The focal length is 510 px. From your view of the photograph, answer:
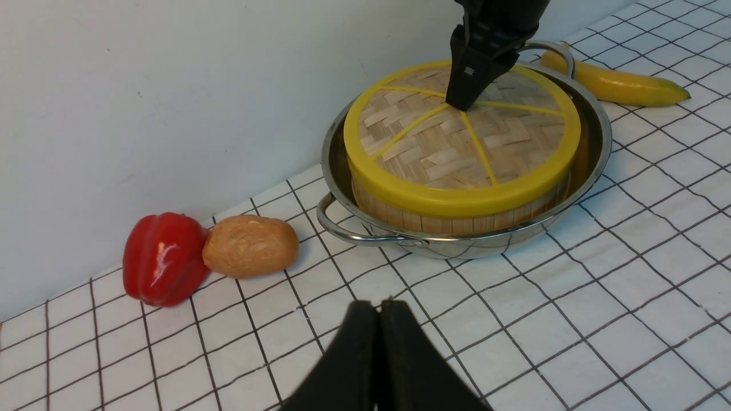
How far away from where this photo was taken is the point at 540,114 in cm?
47.0

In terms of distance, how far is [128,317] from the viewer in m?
0.503

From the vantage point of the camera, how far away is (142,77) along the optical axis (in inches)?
18.19

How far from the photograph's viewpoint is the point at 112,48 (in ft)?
1.431

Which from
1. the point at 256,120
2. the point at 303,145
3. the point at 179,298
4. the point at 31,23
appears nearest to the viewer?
the point at 31,23

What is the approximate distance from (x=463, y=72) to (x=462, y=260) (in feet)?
0.558

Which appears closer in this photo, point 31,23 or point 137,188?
point 31,23

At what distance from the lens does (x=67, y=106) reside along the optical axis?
0.445m

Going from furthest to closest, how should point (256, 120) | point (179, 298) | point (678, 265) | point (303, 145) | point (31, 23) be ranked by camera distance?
1. point (303, 145)
2. point (256, 120)
3. point (179, 298)
4. point (678, 265)
5. point (31, 23)

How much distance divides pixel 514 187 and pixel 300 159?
27.4cm

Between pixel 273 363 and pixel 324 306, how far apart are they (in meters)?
0.067

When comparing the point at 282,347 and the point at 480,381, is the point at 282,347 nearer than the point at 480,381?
No

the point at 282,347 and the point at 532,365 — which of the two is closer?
the point at 532,365

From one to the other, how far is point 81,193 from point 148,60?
0.148 meters

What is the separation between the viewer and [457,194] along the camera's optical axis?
1.368 ft

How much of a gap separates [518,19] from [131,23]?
1.023ft

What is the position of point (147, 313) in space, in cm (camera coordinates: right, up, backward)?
(-21.4, -9.8, -50.3)

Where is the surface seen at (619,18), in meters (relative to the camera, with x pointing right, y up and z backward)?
(0.358, 0.275, -0.736)

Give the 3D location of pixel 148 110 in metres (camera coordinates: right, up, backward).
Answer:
(-0.204, 0.095, -0.482)

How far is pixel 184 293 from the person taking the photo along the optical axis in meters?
0.497

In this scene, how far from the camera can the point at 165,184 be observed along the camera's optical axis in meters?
0.535

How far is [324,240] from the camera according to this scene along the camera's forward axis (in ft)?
1.727

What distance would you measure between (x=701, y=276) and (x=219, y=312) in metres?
0.425
